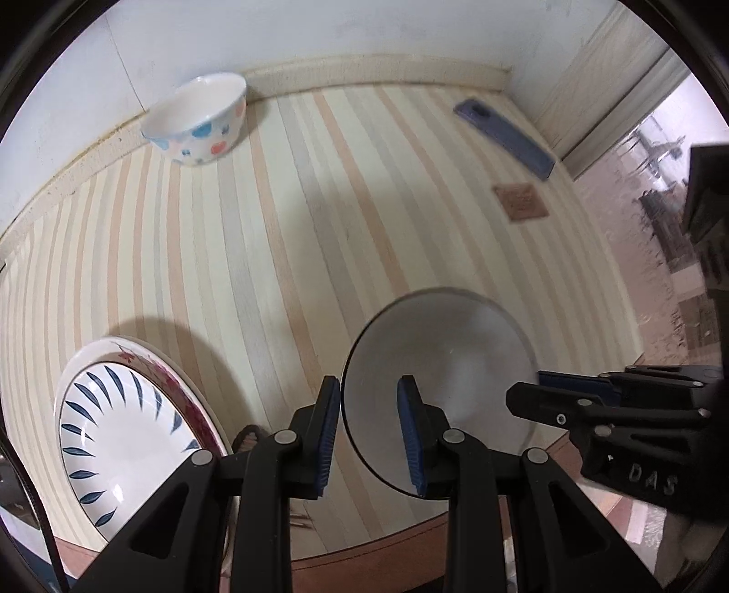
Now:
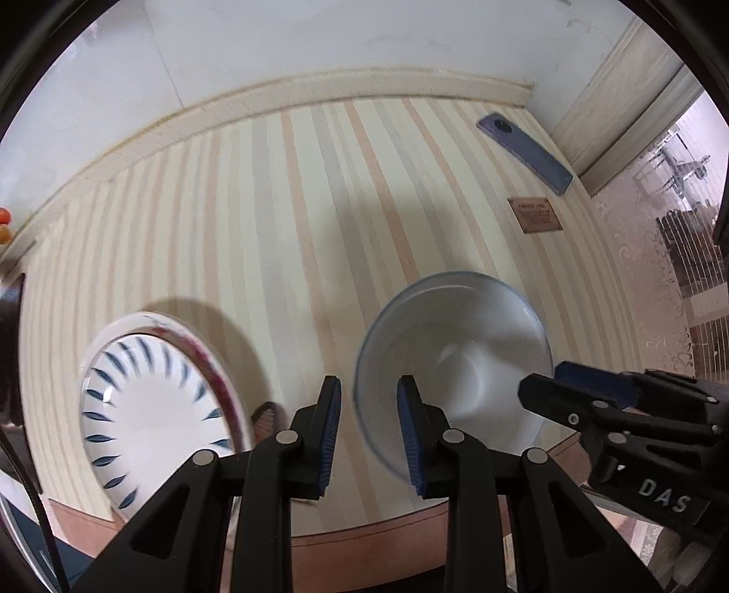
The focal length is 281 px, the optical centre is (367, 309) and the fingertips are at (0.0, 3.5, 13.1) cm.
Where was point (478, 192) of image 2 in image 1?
[459, 180]
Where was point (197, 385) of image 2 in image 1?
[171, 414]
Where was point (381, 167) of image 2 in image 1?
[355, 158]
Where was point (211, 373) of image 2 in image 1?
[184, 401]
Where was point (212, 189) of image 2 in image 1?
[174, 193]
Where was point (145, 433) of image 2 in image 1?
[128, 466]
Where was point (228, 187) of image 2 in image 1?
[190, 190]
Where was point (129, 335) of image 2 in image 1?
[97, 364]
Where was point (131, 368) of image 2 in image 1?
[103, 399]
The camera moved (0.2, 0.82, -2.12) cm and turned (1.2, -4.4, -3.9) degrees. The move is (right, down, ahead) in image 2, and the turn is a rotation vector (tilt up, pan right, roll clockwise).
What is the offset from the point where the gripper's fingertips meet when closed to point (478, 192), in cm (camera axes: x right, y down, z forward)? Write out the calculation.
In image 1: (459, 180)
Lens distortion: too large to triangulate
Estimated depth ≈ 27.2 cm
Right of the camera ≈ 12.1 cm
Down from the camera ≈ -12.9 cm
Offset = (right, down, depth) − fingertips = (12.1, -12.9, 27.2) − (0.0, 3.5, 13.1) = (12.1, -16.4, 14.1) cm
Between the fingers? no
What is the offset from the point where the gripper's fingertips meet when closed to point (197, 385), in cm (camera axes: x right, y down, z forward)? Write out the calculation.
In image 1: (171, 414)
Lens distortion: too large to triangulate
Estimated depth ≈ 17.3 cm
Right of the camera ≈ -12.5 cm
Down from the camera ≈ 5.5 cm
Offset = (right, down, depth) − fingertips = (-12.5, 5.5, 17.3) − (0.0, 3.5, 13.1) = (-12.5, 2.0, 4.2) cm
Between the fingers? no
